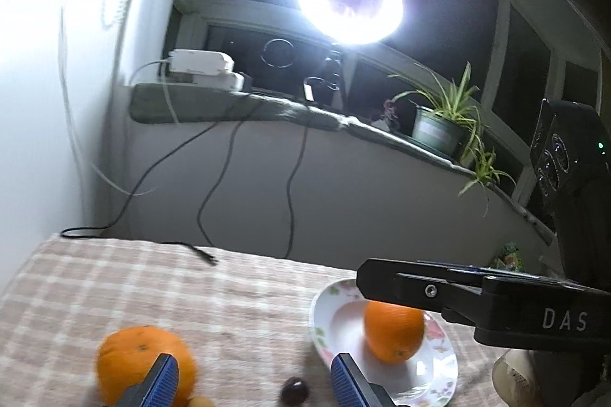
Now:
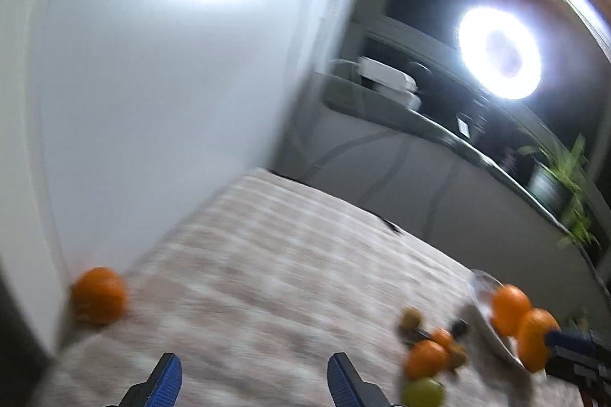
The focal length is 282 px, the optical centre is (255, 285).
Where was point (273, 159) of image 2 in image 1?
[88, 203]
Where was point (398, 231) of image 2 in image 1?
[215, 258]
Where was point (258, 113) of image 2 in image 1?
[25, 178]
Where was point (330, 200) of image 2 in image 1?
[123, 250]
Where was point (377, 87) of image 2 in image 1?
[195, 79]
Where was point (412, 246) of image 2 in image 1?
[234, 274]
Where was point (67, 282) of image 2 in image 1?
out of view
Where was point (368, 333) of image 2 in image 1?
out of view
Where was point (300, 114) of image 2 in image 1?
[113, 139]
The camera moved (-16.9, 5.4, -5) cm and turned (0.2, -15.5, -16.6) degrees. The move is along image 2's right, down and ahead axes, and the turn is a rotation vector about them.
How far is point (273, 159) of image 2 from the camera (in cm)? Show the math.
In image 1: (88, 203)
Lens distortion: too large to triangulate
Depth: about 57.5 cm
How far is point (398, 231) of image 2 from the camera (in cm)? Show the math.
In image 1: (215, 258)
Lens distortion: too large to triangulate
Depth: about 39.6 cm
